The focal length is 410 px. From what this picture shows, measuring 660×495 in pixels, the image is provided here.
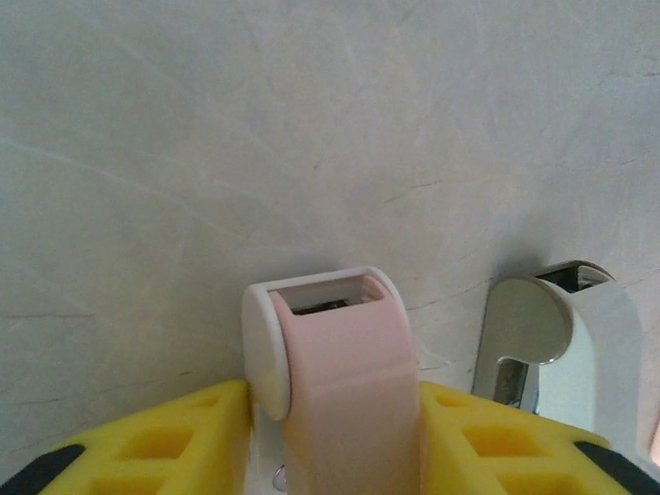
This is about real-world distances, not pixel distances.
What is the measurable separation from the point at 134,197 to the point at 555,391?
116 millimetres

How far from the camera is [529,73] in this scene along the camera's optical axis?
0.337 feet

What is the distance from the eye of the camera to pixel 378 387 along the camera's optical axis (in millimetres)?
72

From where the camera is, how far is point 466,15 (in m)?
0.089

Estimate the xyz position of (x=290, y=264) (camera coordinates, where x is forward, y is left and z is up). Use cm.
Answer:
(9.0, 0.7, -0.3)

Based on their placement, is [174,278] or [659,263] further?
[659,263]

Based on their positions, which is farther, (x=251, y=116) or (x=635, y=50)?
(x=635, y=50)

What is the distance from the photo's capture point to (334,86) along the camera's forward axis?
81mm

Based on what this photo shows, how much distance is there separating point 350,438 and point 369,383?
1.1 centimetres

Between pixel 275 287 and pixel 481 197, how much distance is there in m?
0.063

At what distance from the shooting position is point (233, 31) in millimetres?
70

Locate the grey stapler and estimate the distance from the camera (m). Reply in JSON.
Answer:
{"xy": [557, 339], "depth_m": 0.105}

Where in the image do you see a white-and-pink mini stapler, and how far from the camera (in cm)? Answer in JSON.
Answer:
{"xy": [340, 351], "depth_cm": 7.2}

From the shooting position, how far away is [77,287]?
72 mm

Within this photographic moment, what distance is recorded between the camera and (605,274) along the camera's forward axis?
0.380ft

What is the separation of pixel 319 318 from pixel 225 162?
3.4cm

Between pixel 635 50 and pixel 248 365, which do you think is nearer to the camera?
pixel 248 365

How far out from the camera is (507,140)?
0.351 ft

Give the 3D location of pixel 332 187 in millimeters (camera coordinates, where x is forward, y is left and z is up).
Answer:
(88, -2, 13)
